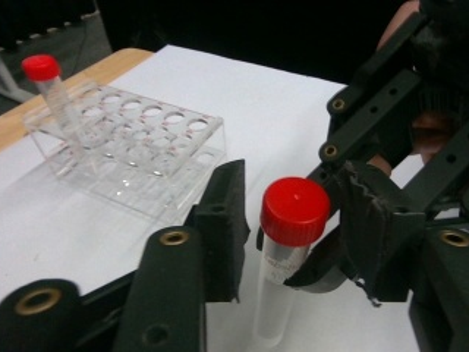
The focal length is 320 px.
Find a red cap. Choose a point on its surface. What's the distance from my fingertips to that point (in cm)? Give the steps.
Where the fingertips would meet: at (292, 197), depth ≈ 11.4 cm
Red cap: at (296, 201), depth ≈ 9.9 cm
Forward = object depth - fingertip depth = 9.9 - 11.4 = -1.5 cm
Right of the fingertips ≈ 0.0 cm
Down from the fingertips ≈ 0.0 cm
Total distance = sqrt(forward^2 + right^2 + down^2) = sqrt((-1.5)^2 + 0.0^2 + 0.0^2) = 1.5 cm
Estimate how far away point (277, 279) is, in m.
0.120
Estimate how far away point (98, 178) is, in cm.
31.8
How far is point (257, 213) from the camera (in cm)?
29.7
